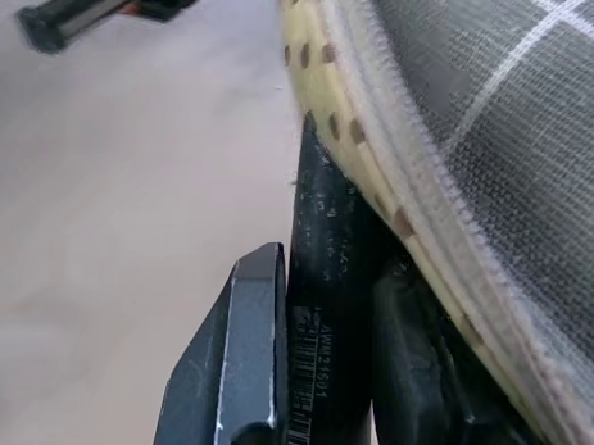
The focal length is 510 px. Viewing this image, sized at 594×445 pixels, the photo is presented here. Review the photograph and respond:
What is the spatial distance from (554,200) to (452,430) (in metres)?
0.038

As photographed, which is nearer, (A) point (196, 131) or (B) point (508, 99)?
(B) point (508, 99)

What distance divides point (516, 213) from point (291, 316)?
39mm

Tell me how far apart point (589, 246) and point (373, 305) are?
0.032 metres

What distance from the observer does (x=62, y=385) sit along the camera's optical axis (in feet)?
0.673

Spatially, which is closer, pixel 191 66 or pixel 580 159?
pixel 580 159

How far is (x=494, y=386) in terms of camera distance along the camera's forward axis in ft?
0.199

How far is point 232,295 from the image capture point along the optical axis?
7.7 centimetres

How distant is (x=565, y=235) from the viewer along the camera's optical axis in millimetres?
74

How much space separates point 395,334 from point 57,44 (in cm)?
12.5

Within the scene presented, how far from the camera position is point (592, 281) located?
0.235 ft

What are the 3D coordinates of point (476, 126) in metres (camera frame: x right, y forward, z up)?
(0.029, 0.081, 0.015)

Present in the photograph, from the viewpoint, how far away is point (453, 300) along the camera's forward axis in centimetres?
6.2

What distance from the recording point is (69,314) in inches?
8.63

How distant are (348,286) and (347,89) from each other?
32mm

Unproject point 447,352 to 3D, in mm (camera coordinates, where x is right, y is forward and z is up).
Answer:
(19, 64, -16)

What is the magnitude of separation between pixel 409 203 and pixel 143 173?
0.656ft

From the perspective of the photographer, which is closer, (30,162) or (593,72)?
(593,72)

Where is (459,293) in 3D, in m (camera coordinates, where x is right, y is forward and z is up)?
(0.019, 0.061, -0.008)

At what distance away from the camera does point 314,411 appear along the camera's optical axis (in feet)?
0.267

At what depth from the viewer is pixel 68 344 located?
0.698 ft
